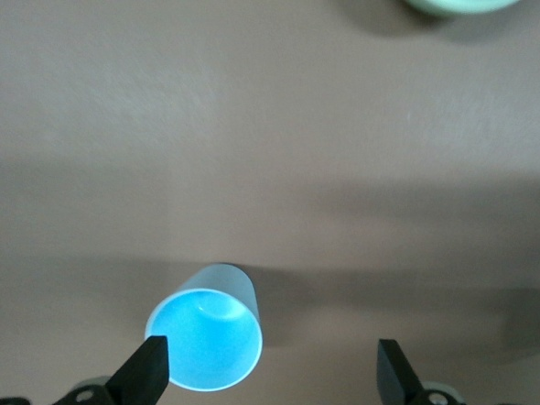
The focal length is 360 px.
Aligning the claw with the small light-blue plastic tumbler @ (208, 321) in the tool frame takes 2.7 in to the left and 1.4 in down.
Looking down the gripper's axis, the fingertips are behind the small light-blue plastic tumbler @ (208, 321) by 5.8 in.
